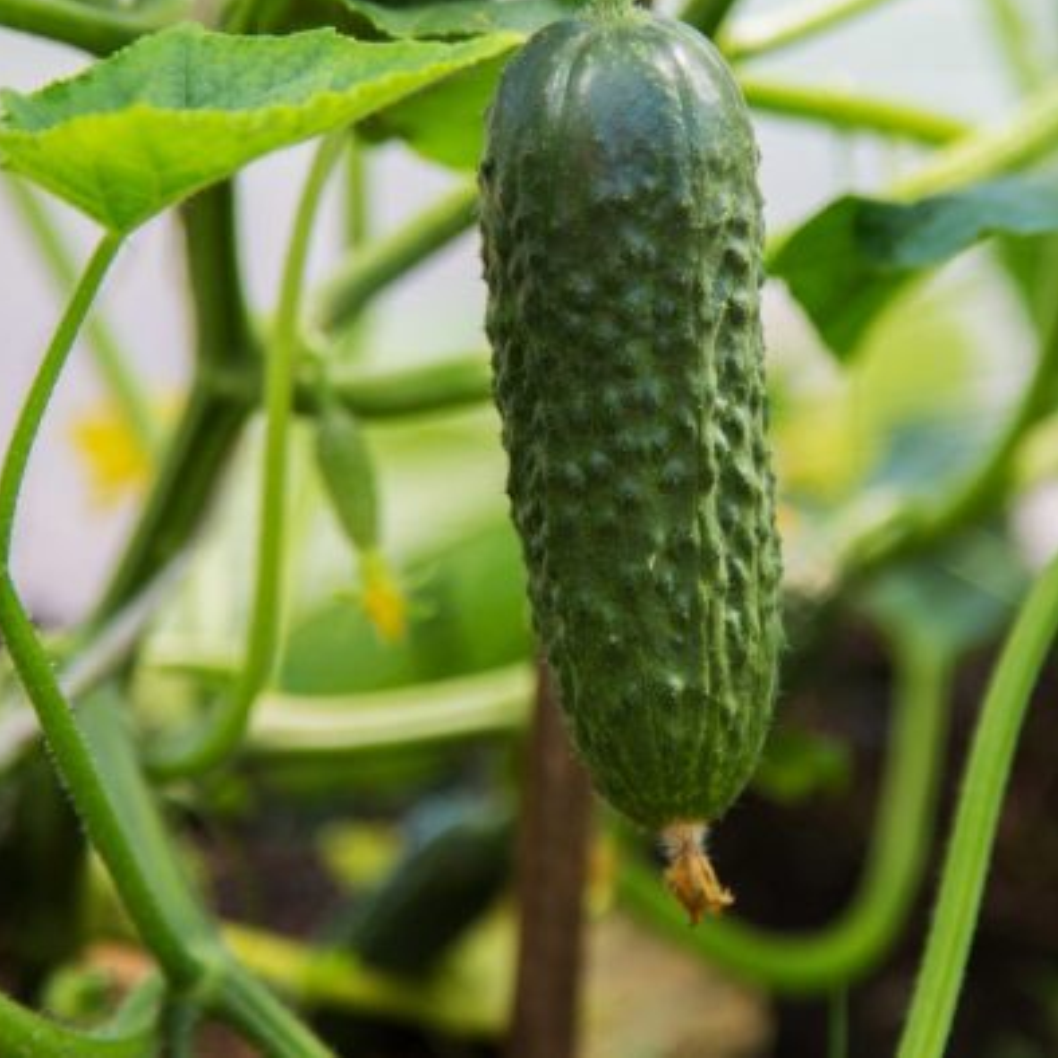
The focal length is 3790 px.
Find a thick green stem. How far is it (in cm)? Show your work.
Position in the image: (272, 498)
Edges: (213, 766), (326, 138)
Size in pixels = √((326 - 213)² + (766 - 138)²) = 638 px
Physical size ≈ 10.2 cm
Distance from the camera = focal length · physical size / size in pixels = 3790 · 10.2 / 638 = 60.6 cm
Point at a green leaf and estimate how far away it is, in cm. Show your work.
Position in the image: (202, 111)
Edges: (4, 159), (514, 36)
Size in pixels = √((514 - 4)² + (159 - 36)²) = 525 px
Physical size ≈ 6.3 cm
Distance from the camera = focal length · physical size / size in pixels = 3790 · 6.3 / 525 = 45.5 cm
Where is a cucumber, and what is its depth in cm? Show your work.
Position in the image: (635, 406)
Edges: (602, 20), (691, 906)
Size in pixels = √((691 - 602)² + (906 - 20)²) = 890 px
Physical size ≈ 11.4 cm
Distance from the camera = focal length · physical size / size in pixels = 3790 · 11.4 / 890 = 48.5 cm
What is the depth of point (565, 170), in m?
0.48
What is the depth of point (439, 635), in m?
0.81
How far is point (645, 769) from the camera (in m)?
0.48
